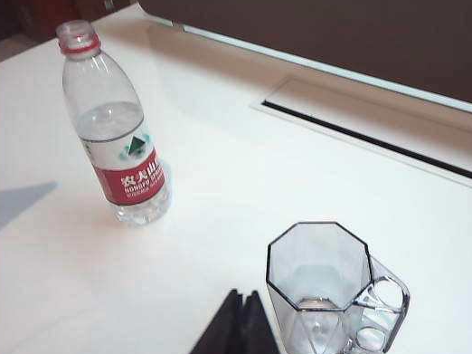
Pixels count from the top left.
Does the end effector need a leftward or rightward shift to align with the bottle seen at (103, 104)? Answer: From what I can see, left.
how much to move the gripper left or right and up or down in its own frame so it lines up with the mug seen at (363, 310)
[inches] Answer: To center the mug seen at (363, 310) on the tool axis, the gripper moves 2.5 in to the right and 7.0 in down.
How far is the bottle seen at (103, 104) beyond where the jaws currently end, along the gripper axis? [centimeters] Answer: The bottle seen at (103, 104): 27.1 cm.
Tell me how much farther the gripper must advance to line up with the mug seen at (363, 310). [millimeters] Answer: Approximately 134 mm.
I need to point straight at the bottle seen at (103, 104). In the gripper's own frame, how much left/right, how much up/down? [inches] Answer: Move 6.3 in to the left and 3.1 in down.
